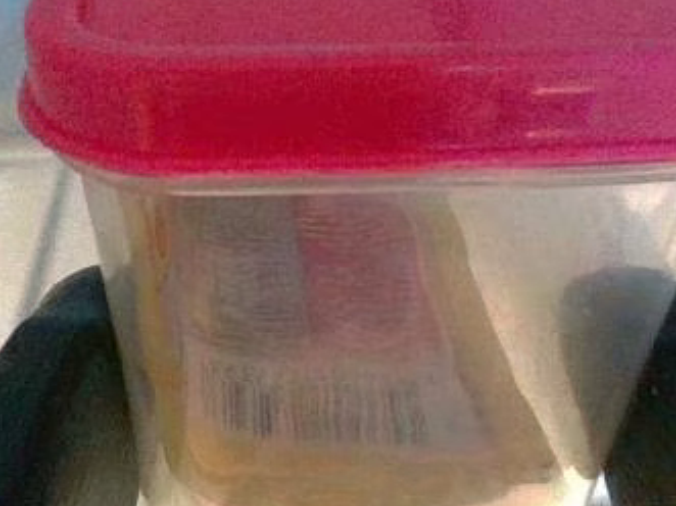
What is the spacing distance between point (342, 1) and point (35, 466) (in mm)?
49

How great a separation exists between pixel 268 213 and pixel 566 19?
3.5 cm

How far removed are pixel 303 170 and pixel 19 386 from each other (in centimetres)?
3.2

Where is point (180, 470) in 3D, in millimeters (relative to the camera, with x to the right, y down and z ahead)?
(-17, 23, 88)

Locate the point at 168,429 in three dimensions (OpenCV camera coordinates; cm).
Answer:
(-1.7, 1.7, 8.2)

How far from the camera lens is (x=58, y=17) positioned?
0.061 metres

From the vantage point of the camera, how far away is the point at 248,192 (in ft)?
0.199

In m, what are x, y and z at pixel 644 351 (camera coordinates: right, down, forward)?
(0.029, 0.009, 0.080)

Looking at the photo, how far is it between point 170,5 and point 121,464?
0.046 metres

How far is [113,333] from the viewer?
0.259 ft

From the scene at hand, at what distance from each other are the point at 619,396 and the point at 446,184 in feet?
0.112

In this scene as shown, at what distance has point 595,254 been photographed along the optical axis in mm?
71

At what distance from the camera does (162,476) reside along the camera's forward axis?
8.9 centimetres

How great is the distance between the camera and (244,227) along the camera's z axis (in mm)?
66

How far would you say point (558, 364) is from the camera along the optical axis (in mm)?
80

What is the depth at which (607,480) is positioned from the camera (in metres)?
0.093

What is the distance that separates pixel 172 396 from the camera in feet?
0.255
